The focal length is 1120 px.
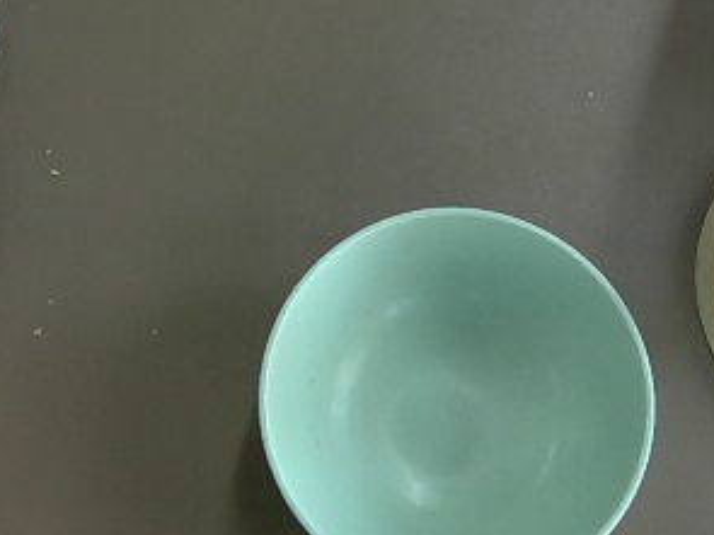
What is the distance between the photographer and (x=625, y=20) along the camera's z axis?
1.580 feet

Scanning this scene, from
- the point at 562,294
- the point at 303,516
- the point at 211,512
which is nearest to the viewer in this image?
the point at 303,516

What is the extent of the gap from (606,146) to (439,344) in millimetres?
115

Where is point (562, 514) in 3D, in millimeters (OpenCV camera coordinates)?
(71, 85, 388)

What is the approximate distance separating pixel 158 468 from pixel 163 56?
0.573 ft

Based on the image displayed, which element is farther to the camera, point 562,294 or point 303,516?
point 562,294

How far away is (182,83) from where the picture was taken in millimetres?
478

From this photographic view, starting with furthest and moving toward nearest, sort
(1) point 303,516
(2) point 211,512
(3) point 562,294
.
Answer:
1. (2) point 211,512
2. (3) point 562,294
3. (1) point 303,516

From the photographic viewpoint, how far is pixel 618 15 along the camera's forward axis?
48.2cm

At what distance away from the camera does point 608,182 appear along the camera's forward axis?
1.515 ft

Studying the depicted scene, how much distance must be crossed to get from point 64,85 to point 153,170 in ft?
0.184

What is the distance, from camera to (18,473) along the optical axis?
0.436m

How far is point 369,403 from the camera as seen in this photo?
42.4cm

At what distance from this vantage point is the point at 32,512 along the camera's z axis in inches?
16.99

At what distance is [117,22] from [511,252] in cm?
20.7

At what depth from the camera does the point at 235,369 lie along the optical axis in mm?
445

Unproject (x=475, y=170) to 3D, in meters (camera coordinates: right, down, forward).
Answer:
(0.050, -0.040, 0.465)

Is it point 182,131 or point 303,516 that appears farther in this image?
point 182,131

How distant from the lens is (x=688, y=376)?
440 millimetres

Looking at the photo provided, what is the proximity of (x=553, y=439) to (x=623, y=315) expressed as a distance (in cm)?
5.6

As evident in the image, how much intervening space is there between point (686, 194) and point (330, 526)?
0.203 metres

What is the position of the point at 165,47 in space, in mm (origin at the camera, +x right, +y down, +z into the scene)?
(-83, -95, 483)

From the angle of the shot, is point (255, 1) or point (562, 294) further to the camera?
point (255, 1)
